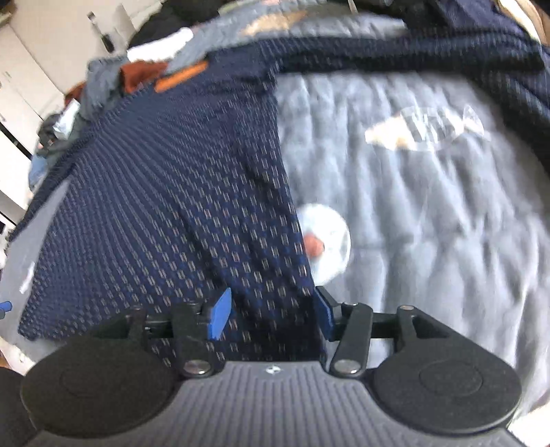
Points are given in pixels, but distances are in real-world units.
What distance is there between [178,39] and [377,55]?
84.8cm

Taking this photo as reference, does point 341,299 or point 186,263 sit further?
point 186,263

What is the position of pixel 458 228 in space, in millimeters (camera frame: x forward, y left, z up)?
(148, -133, 2)

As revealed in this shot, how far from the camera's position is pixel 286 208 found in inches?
7.87

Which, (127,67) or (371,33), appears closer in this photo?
(371,33)

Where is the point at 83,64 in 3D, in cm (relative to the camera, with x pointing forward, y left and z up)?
(139.8, 163.4, 144.6)

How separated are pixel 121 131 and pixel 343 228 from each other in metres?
0.48

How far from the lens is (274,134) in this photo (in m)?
0.25

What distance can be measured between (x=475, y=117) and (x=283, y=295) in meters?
0.26

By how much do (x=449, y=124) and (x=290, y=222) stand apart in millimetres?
190

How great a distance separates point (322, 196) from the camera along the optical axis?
20.9 cm

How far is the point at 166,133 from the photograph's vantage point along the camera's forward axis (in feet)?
1.11

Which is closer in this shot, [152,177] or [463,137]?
[463,137]

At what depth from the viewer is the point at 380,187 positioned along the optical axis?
19.3cm

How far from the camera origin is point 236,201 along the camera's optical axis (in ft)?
0.71

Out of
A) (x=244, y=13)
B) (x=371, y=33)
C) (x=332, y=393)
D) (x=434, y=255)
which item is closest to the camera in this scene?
(x=332, y=393)

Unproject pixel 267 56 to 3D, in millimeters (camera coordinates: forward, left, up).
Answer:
(358, 8, 294)

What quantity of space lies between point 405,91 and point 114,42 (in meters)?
2.17

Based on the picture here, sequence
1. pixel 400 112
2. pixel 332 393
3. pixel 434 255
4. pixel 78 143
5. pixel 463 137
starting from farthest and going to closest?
pixel 78 143 → pixel 400 112 → pixel 463 137 → pixel 434 255 → pixel 332 393

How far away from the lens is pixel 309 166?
0.754ft

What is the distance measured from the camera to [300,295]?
16.2 cm

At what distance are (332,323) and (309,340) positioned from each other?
0.214ft

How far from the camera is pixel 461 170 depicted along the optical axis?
0.550ft
